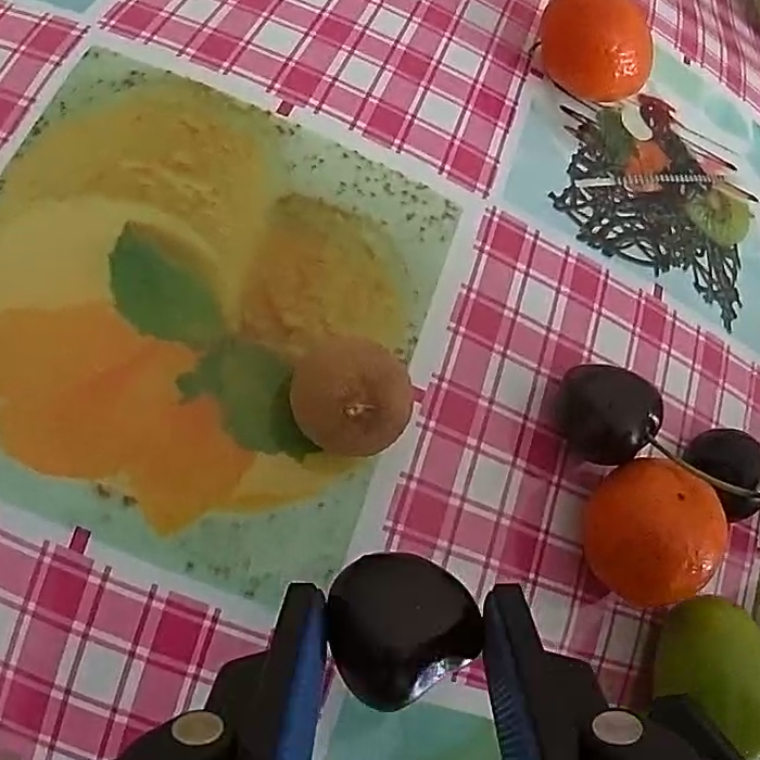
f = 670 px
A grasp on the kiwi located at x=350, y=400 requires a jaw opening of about 1.0 inches.
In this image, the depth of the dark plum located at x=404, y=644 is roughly 4.4 inches.
